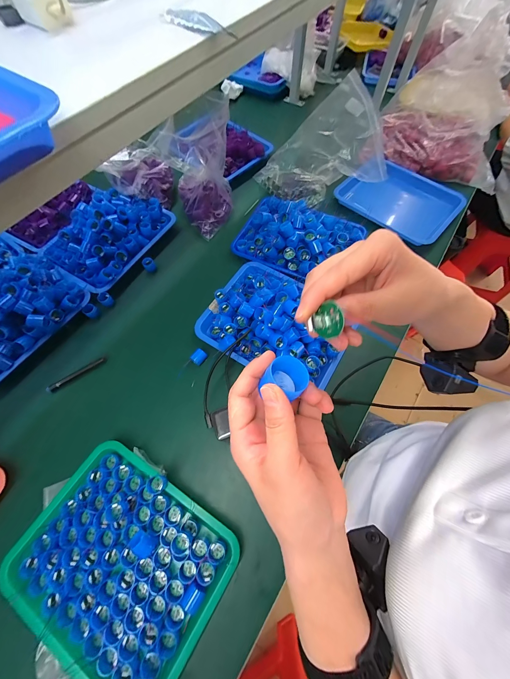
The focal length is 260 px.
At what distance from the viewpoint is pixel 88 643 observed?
15.07 inches

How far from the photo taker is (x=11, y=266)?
62.5 centimetres

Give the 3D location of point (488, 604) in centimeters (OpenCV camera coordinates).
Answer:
(13.5, 15.3, 14.7)

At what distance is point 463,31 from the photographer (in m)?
1.293

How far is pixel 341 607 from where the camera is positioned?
0.574 feet

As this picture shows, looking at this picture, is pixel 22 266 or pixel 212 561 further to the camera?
pixel 22 266

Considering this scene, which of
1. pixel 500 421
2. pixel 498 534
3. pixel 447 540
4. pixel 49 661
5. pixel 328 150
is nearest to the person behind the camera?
pixel 498 534

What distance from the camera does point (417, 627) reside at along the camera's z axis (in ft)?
0.547

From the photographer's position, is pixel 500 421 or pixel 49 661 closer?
pixel 500 421

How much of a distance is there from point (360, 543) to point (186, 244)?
2.410ft

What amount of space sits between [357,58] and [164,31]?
1.695m

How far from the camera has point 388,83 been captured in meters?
1.252

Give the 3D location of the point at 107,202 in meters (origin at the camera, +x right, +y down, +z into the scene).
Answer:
(-0.398, -0.372, 0.690)

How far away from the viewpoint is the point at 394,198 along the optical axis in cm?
88.0

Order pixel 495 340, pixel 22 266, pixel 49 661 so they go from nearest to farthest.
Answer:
pixel 495 340 → pixel 49 661 → pixel 22 266

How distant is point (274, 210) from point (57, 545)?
0.858m

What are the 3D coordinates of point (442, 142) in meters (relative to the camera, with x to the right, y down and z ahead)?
(0.618, -0.650, 0.840)

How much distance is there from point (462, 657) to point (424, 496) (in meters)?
0.090

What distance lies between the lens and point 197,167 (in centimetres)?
71.2

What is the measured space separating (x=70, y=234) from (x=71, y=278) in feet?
0.386

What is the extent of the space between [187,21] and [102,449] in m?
0.661

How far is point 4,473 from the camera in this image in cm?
50.2

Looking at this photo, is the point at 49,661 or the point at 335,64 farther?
the point at 335,64
